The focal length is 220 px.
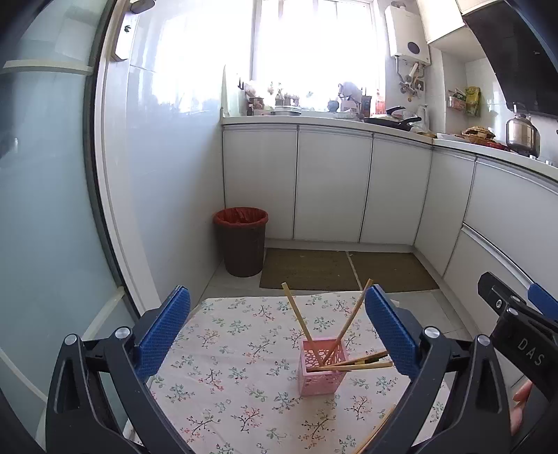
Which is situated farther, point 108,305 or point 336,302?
point 336,302

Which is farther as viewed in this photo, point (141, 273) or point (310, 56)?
point (310, 56)

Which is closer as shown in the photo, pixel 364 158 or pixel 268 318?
pixel 268 318

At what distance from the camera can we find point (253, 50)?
135.0cm

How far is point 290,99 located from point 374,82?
2.453ft

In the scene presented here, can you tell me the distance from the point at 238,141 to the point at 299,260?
29.11 inches

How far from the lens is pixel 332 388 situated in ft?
0.987

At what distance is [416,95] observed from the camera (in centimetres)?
125.3

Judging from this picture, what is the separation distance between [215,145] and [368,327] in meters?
0.992

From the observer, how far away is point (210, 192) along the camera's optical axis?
0.986 m

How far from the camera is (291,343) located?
43.0cm

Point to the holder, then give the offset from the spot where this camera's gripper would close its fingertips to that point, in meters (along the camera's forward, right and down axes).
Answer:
(322,366), offset (0.163, 0.071, 0.190)

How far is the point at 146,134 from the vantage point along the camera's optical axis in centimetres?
46.3

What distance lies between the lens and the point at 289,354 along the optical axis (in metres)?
0.403

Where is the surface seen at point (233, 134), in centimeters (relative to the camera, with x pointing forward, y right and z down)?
(104.8, -24.5, -49.7)

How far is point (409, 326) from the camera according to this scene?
6.8cm

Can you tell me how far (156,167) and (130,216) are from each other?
29.4 centimetres

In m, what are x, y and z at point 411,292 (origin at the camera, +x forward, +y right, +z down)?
(0.930, 0.685, 0.333)
